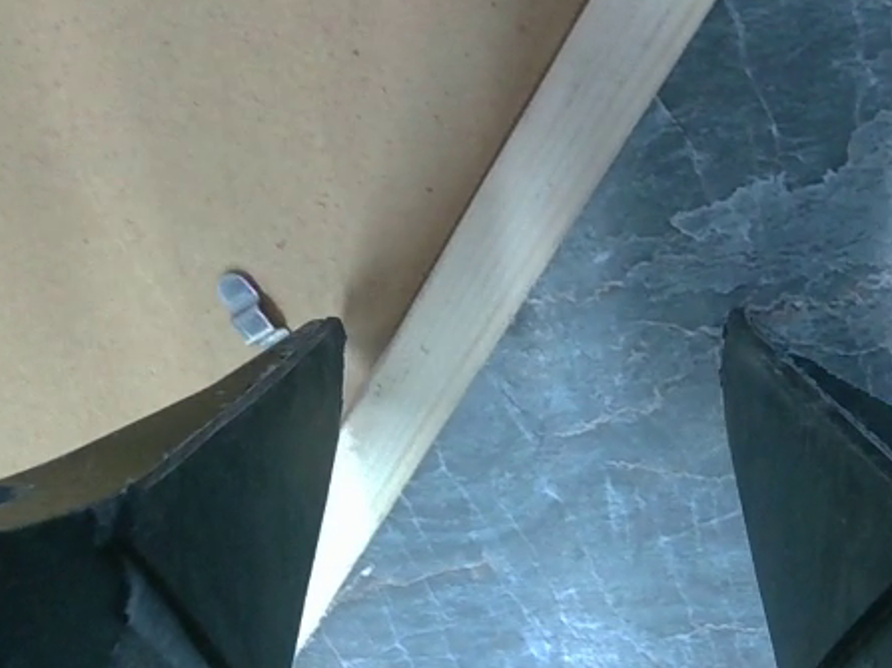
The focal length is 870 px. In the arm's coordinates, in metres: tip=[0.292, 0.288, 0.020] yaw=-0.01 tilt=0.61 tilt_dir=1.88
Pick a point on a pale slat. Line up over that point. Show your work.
Pale slat: pixel (577, 138)
Where the gripper would land: (545, 312)
Error right in the image ≈ 0.009 m
Error up in the image ≈ 0.037 m
Image right, in the arm's axes = (cos(yaw), sin(yaw)) = (cos(-0.01), sin(-0.01)) = (1.000, -0.010)
Image up, in the arm's axes = (-sin(yaw), cos(yaw)) = (0.010, 1.000)
Move = error right × image right + error up × image up = 0.009 × (1.000, -0.010) + 0.037 × (0.010, 1.000) = (0.009, 0.037) m
New position = tip + move = (0.292, 0.288) + (0.009, 0.037) = (0.301, 0.325) m
Distance to move = √(0.009² + 0.037²) = 0.038 m
Already lined up (within 0.02 m)? 0.038 ≥ 0.02, so no
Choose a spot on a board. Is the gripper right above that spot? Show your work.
Board: pixel (40, 18)
Where the gripper would land: (545, 312)
Error right in the image ≈ -0.089 m
Error up in the image ≈ 0.053 m
Image right, in the arm's axes = (cos(yaw), sin(yaw)) = (cos(-0.01), sin(-0.01)) = (1.000, -0.010)
Image up, in the arm's axes = (-sin(yaw), cos(yaw)) = (0.010, 1.000)
Move = error right × image right + error up × image up = -0.089 × (1.000, -0.010) + 0.053 × (0.010, 1.000) = (-0.088, 0.054) m
New position = tip + move = (0.292, 0.288) + (-0.088, 0.054) = (0.204, 0.342) m
Distance to move = √((-0.088)² + 0.054²) = 0.103 m
Lined up (within 0.02 m)? 0.103 ≥ 0.02, so no
